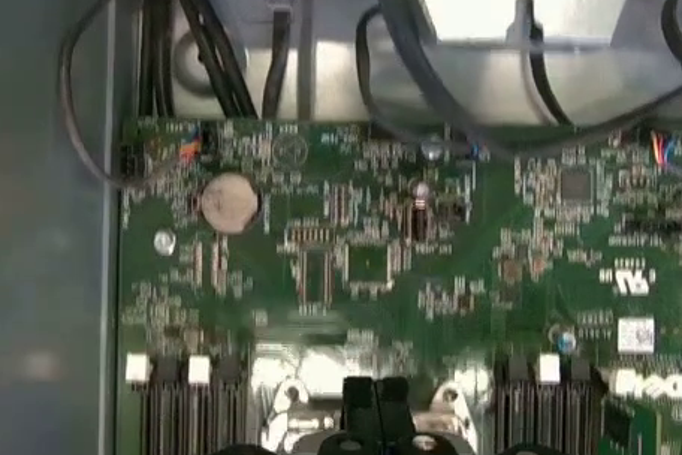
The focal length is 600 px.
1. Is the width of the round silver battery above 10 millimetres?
yes
